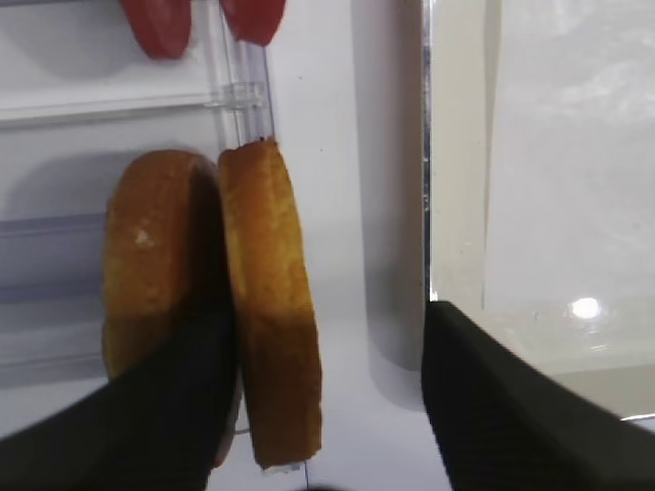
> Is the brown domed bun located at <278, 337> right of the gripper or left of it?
Left.
